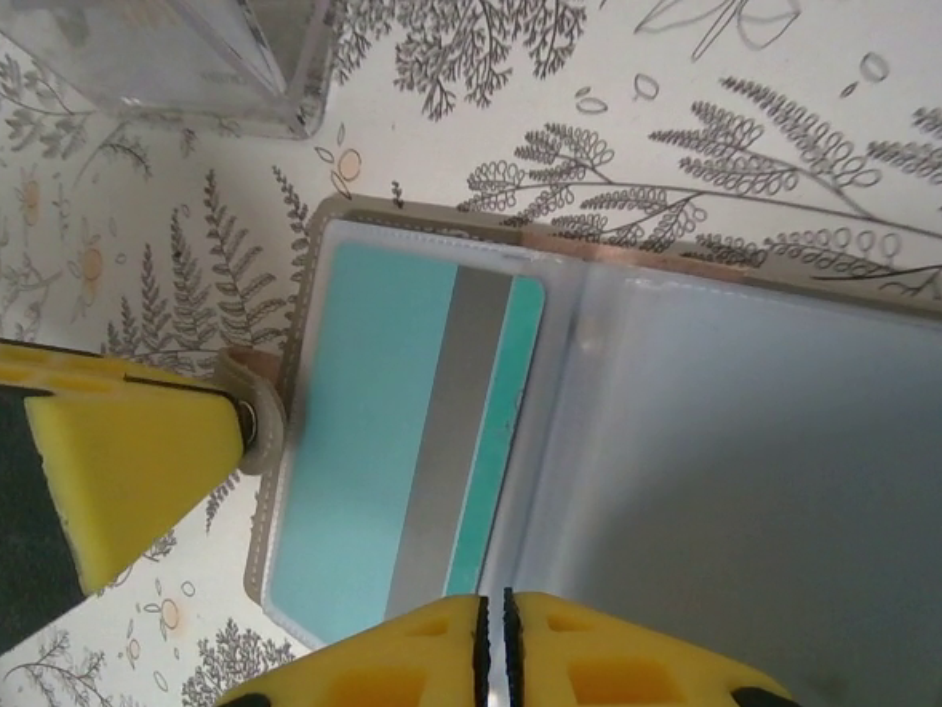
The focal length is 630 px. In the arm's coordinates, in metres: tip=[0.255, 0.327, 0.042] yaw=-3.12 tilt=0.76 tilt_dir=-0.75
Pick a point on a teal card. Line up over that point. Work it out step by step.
Teal card: at (373, 432)
Spot straight below the gripper: (556, 592)
Offset right in the image ≈ -0.039 m
Offset up in the image ≈ 0.028 m
Image right, in the arm's axes = (cos(yaw), sin(yaw)) = (cos(-3.12), sin(-3.12)) = (-1.000, -0.022)
Image up, in the arm's axes = (-sin(yaw), cos(yaw)) = (0.022, -1.000)
Move = offset right · image right + offset up · image up = -0.039 · (-1.000, -0.022) + 0.028 · (0.022, -1.000) = (0.040, -0.027) m
Target = tip + move = (0.255, 0.327) + (0.040, -0.027) = (0.295, 0.300) m
Length of the move = √(0.040² + (-0.027)²) = 0.048 m
Lined up before the move (within 0.02 m)? 0.048 ≥ 0.02, so no
